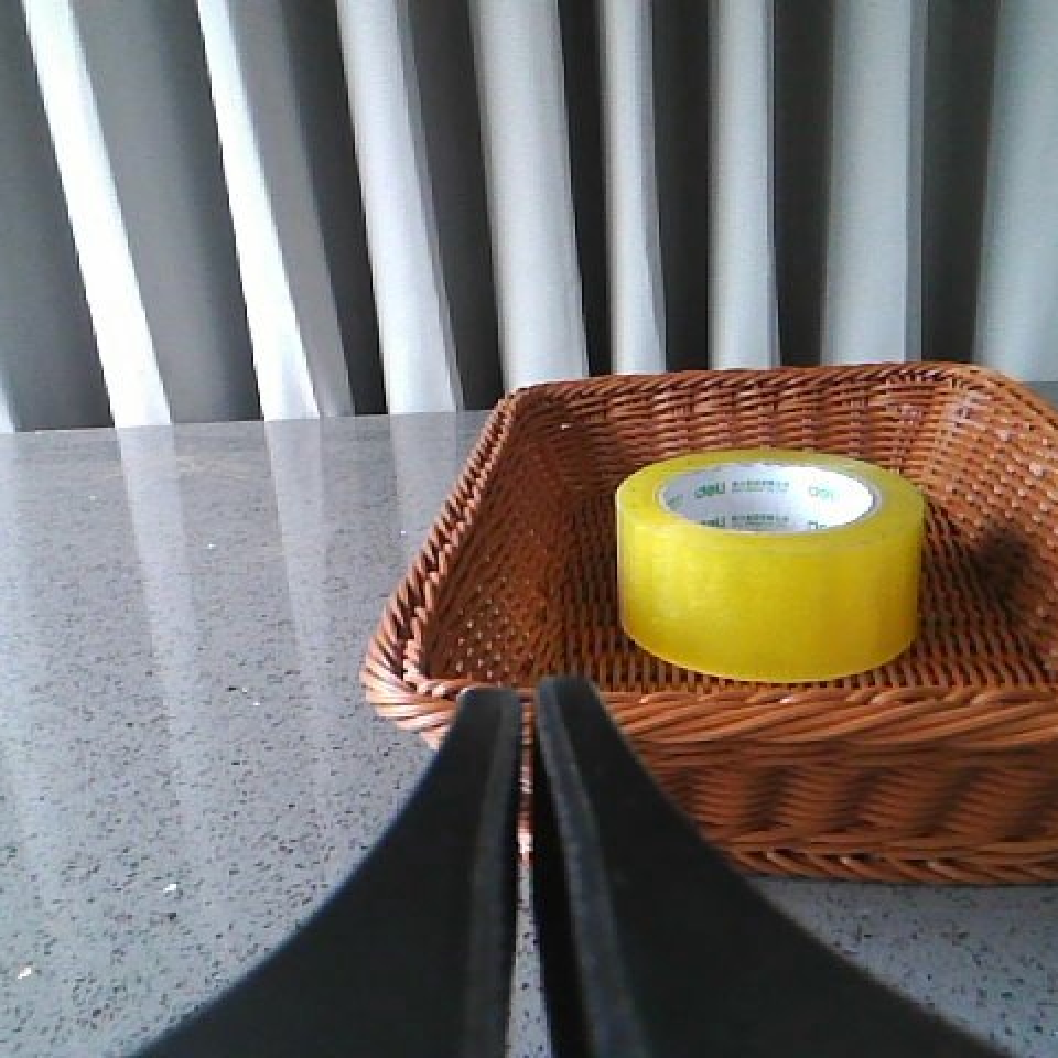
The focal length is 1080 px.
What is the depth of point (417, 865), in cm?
7.6
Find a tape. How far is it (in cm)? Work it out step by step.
Pixel: (770, 560)
Opposite edges: (618, 566), (918, 566)
Apparent size = 918 - 618 = 300 px
Physical size ~ 10.4 cm
Depth = focal length * physical size / apparent size = 1080 * 10.4 / 300 = 37.4 cm
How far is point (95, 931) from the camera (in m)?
0.297
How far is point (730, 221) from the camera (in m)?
0.719
